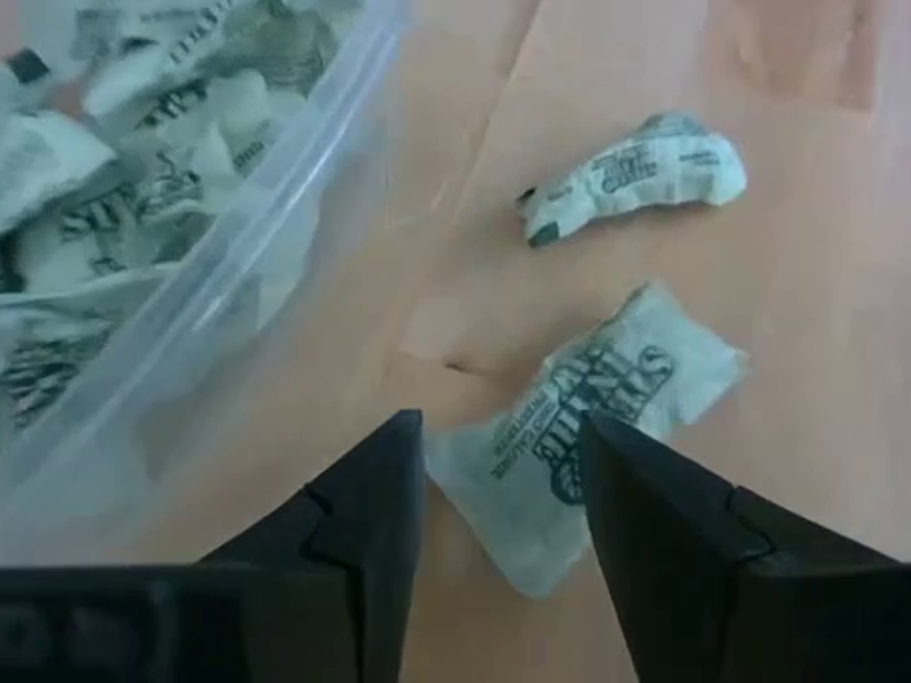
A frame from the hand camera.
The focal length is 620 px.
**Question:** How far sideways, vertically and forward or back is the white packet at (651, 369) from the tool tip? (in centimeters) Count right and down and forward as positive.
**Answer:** 2.6, -1.1, 0.8

